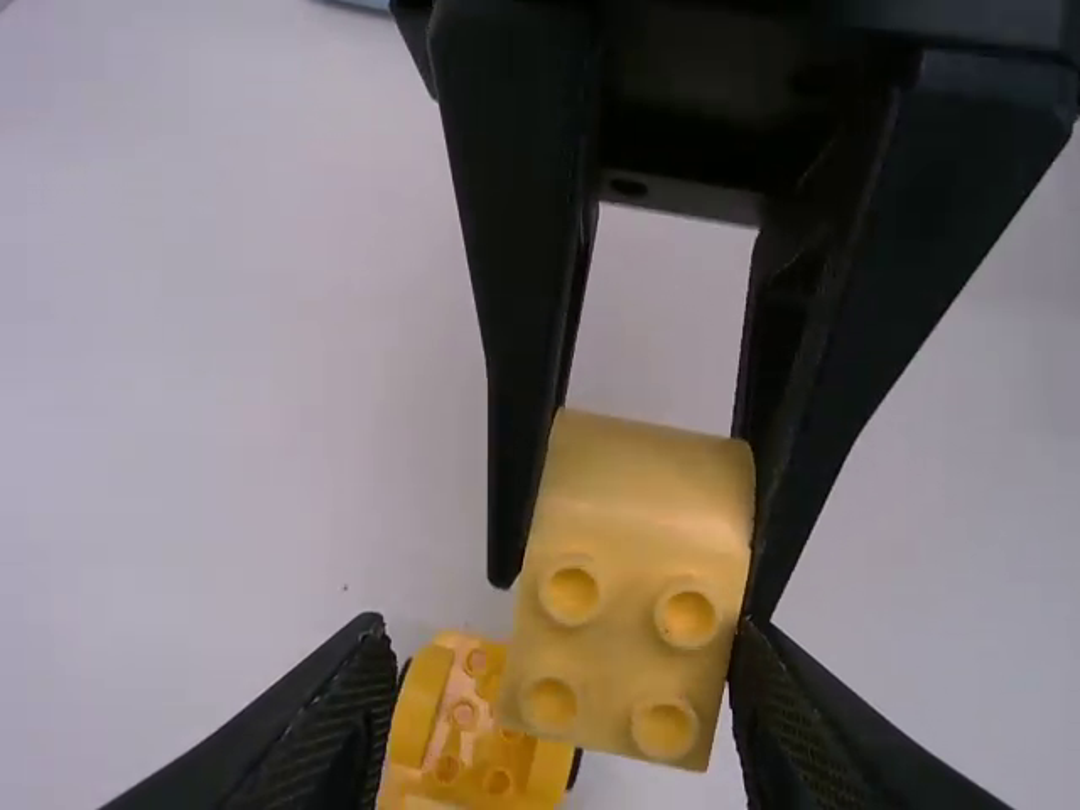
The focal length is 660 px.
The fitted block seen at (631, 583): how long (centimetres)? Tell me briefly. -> close to 4.8 cm
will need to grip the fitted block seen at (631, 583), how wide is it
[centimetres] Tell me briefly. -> Around 3.1 cm, I'd say.
